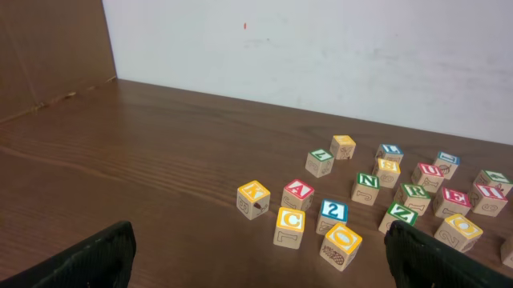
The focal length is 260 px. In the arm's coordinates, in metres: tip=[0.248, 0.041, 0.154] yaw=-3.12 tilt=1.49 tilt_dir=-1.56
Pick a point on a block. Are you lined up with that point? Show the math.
Block: pixel (342, 240)
Going straight down, the gripper lands: below the image
Offset right in the image ≈ 0.100 m
Offset up in the image ≈ 0.112 m
Image right, in the arm's axes = (cos(yaw), sin(yaw)) = (cos(-3.12), sin(-3.12)) = (-1.000, -0.022)
Image up, in the arm's axes = (-sin(yaw), cos(yaw)) = (0.022, -1.000)
Move = offset right * image right + offset up * image up = 0.100 * (-1.000, -0.022) + 0.112 * (0.022, -1.000) = (-0.098, -0.114) m
New position = tip + move = (0.248, 0.041) + (-0.098, -0.114) = (0.150, -0.073) m
Distance to move = sqrt((-0.098)^2 + (-0.114)^2) = 0.150 m
Lined up (within 0.02 m)? 0.150 >= 0.02, so no
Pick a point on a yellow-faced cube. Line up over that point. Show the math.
Yellow-faced cube: pixel (342, 147)
Going straight down, the gripper lands: below the image
Offset right in the image ≈ 0.155 m
Offset up in the image ≈ 0.304 m
Image right, in the arm's axes = (cos(yaw), sin(yaw)) = (cos(-3.12), sin(-3.12)) = (-1.000, -0.022)
Image up, in the arm's axes = (-sin(yaw), cos(yaw)) = (0.022, -1.000)
Move = offset right * image right + offset up * image up = 0.155 * (-1.000, -0.022) + 0.304 * (0.022, -1.000) = (-0.148, -0.307) m
New position = tip + move = (0.248, 0.041) + (-0.148, -0.307) = (0.100, -0.266) m
Distance to move = sqrt((-0.148)^2 + (-0.307)^2) = 0.341 m
Lined up before the move (within 0.02 m)? 0.341 >= 0.02, so no
